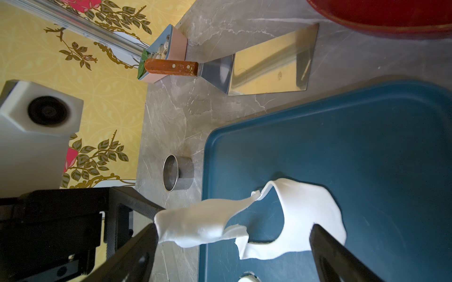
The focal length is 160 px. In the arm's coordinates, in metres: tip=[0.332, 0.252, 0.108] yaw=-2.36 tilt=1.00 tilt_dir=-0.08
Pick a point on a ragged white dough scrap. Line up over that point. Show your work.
Ragged white dough scrap: pixel (309, 207)
Where the gripper would land: (295, 213)
Gap right in the picture ≈ 0.013 m
Gap up in the picture ≈ 0.006 m
Picture right, in the arm's axes = (cos(yaw), sin(yaw)) = (cos(-2.36), sin(-2.36)) = (-0.710, -0.704)
Picture up, in the arm's axes = (-sin(yaw), cos(yaw)) = (0.704, -0.710)
Move = gap right * picture right + gap up * picture up = 0.013 * (-0.710, -0.704) + 0.006 * (0.704, -0.710) = (-0.005, -0.013) m
Target = tip + move = (0.332, 0.252) + (-0.005, -0.013) = (0.327, 0.239) m
Length of the move = sqrt((-0.005)^2 + (-0.013)^2) = 0.014 m
Lined up to begin with (within 0.02 m)? 0.014 < 0.02, so yes
